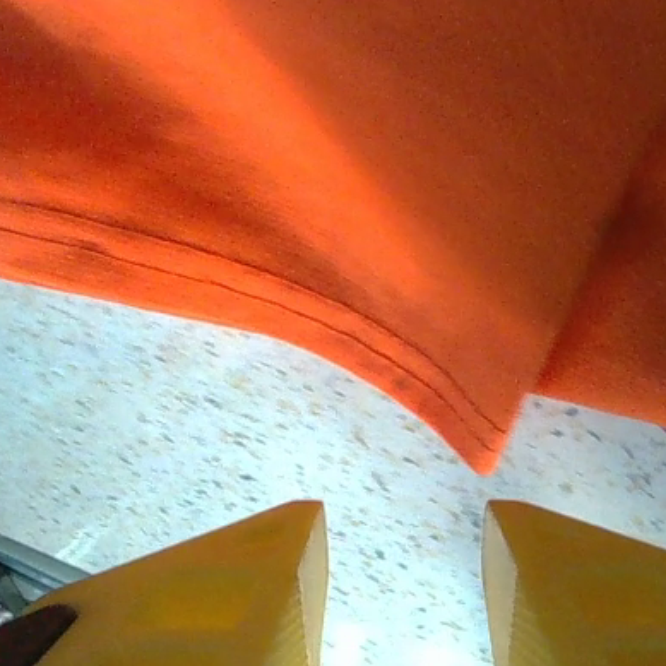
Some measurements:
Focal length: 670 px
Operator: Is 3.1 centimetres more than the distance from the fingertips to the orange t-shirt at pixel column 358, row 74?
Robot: No
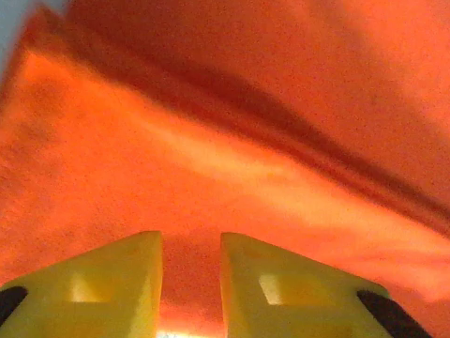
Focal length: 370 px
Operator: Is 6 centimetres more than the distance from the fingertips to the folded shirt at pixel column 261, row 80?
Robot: No
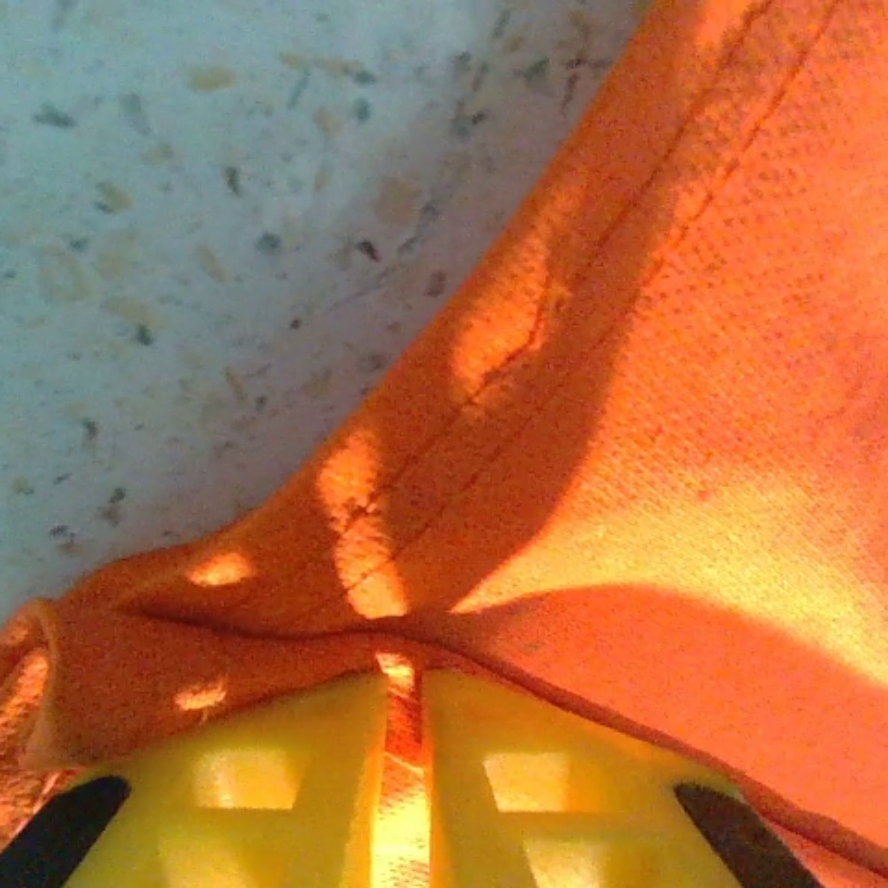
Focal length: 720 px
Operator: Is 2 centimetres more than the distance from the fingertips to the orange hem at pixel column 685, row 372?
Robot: No
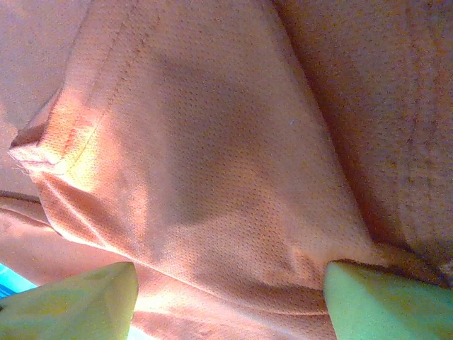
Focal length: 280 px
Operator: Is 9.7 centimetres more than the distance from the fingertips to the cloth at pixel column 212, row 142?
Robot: Yes
